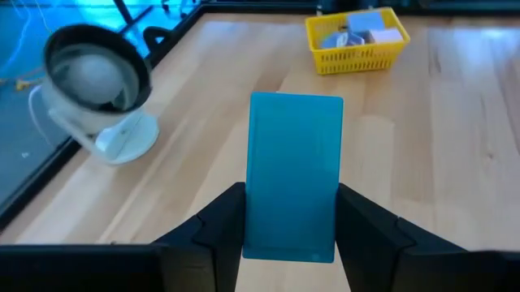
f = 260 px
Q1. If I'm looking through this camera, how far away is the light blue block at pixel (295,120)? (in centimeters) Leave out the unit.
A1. 9.5

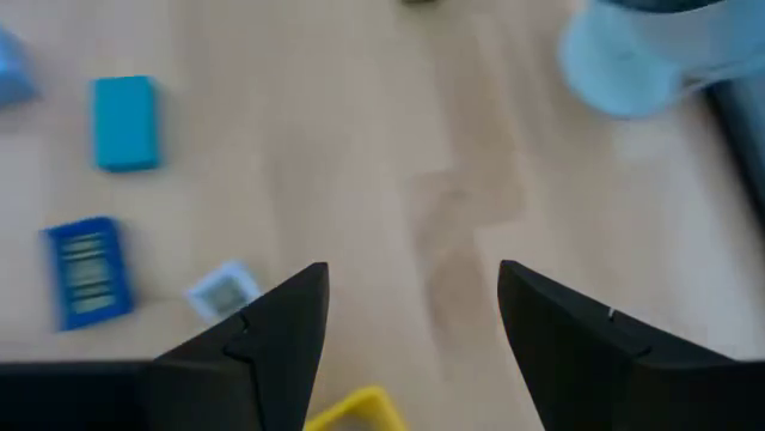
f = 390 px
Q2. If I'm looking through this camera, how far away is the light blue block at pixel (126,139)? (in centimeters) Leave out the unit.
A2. 24.9

